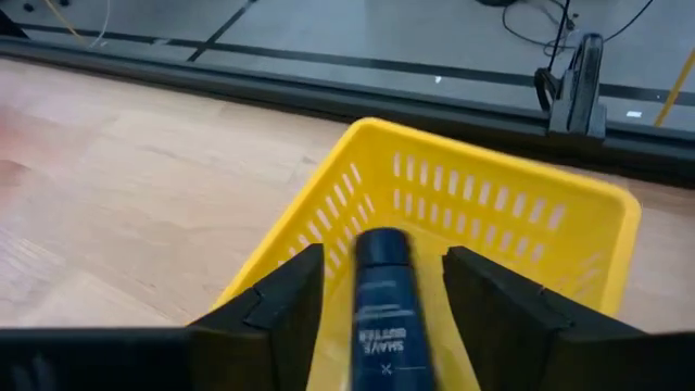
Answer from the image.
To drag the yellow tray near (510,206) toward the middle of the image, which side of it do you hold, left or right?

left

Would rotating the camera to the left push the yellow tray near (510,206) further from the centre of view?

yes

